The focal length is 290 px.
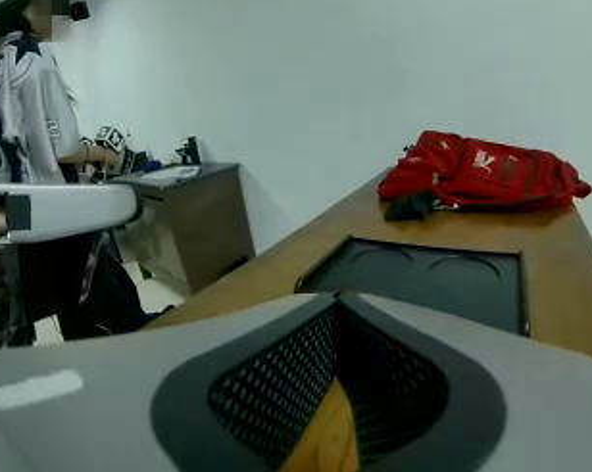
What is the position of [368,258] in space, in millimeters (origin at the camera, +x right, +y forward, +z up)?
(95, 386, -31)

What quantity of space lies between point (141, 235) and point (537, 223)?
196.8 centimetres

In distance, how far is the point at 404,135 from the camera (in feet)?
3.19

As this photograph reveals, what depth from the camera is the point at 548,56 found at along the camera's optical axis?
1.829 feet

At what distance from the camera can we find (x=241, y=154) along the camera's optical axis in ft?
5.21

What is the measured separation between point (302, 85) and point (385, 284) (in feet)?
3.56

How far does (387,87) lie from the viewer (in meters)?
0.93

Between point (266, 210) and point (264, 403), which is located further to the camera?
point (266, 210)

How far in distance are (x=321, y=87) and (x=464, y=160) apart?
70.4 cm

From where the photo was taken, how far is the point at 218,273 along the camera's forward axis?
170.8cm

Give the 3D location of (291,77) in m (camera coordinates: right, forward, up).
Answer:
(-0.038, 1.167, 0.697)

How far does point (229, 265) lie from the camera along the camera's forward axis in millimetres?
1755

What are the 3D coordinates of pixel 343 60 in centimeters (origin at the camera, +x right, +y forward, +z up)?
(17.2, 98.2, 68.1)

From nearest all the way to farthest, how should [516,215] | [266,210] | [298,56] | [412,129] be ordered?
[516,215] < [412,129] < [298,56] < [266,210]

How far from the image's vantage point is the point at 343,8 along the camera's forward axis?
876mm

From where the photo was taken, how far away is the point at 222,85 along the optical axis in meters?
1.46

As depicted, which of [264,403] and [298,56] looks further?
[298,56]

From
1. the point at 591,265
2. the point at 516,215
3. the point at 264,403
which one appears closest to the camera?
the point at 264,403

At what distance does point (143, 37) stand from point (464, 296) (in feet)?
8.47

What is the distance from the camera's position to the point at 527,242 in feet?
1.40

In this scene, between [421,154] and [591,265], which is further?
[421,154]

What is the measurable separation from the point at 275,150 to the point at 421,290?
4.049ft

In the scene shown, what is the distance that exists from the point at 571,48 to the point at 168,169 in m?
2.05
